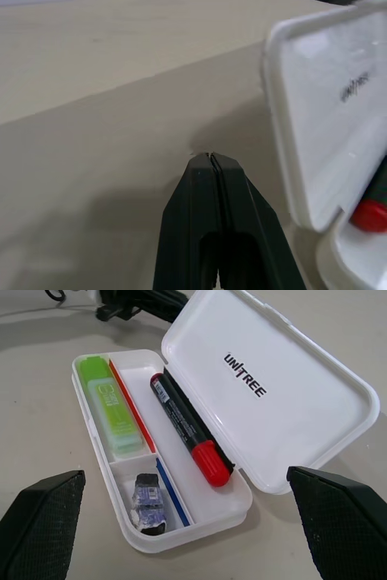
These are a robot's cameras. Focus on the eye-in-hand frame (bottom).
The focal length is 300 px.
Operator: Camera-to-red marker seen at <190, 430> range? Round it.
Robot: 23 centimetres.
